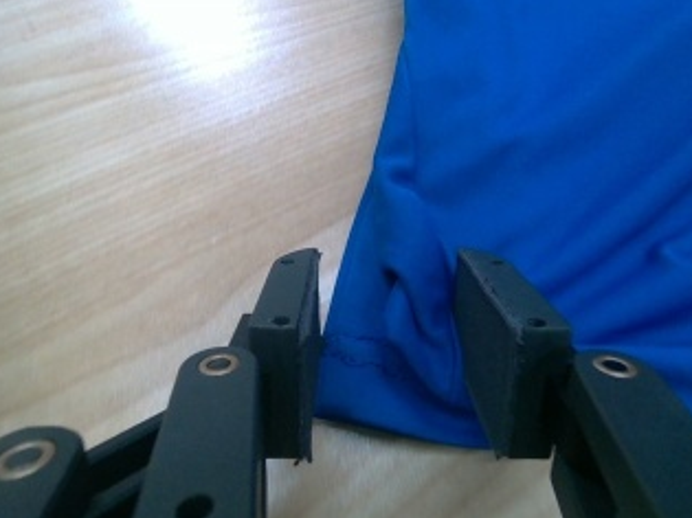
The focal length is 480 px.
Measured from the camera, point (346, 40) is 6.6 inches away.
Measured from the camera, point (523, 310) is 2.9 inches away.
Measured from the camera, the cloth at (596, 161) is 4.8 inches away.
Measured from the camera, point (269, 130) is 5.8 inches away.
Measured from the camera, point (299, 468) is 4.0 inches away.
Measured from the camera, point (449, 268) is 4.1 inches away.
